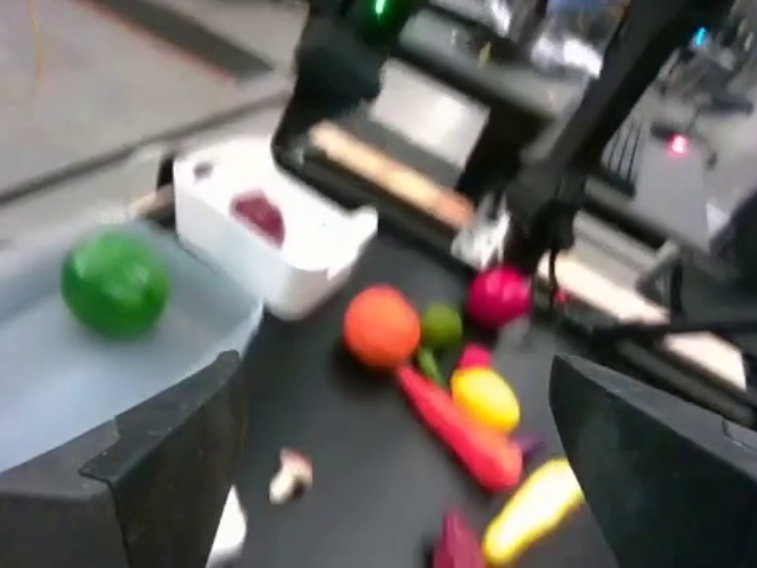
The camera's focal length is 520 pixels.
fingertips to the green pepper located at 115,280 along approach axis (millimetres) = 298
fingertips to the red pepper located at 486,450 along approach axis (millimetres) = 281
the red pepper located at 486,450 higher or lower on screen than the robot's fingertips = lower
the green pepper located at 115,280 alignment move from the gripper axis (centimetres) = 20.6 left, 8.3 down
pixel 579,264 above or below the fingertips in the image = above
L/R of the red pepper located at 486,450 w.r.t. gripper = right
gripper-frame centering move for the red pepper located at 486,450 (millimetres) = 105 right, 236 down
